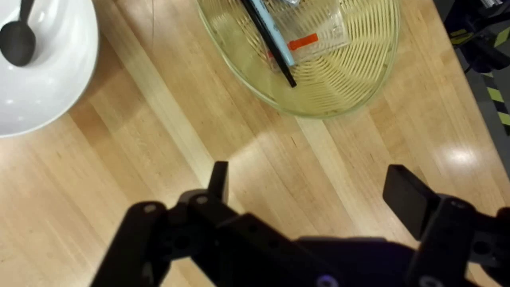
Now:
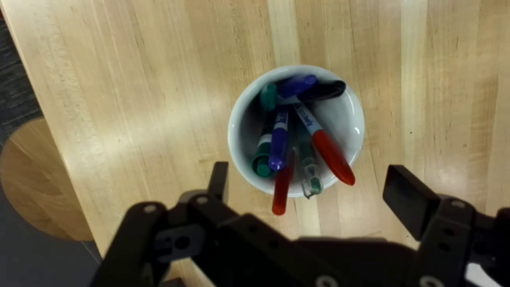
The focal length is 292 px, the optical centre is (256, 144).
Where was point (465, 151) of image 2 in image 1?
hidden
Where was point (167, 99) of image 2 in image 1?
out of view
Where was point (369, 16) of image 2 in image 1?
[292, 168]
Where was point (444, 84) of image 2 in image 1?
[379, 190]
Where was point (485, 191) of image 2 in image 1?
hidden
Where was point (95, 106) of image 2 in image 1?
out of view
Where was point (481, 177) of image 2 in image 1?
hidden
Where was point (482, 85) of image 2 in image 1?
hidden
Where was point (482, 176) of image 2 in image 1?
hidden
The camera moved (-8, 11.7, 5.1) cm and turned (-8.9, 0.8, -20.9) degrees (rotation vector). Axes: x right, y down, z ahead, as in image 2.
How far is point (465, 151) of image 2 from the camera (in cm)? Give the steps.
Same point in image 1: hidden, so can't triangulate
Estimated depth: about 34.8 cm
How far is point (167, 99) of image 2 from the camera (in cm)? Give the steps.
Same point in image 1: out of view, so can't triangulate
Estimated depth: about 32.0 cm
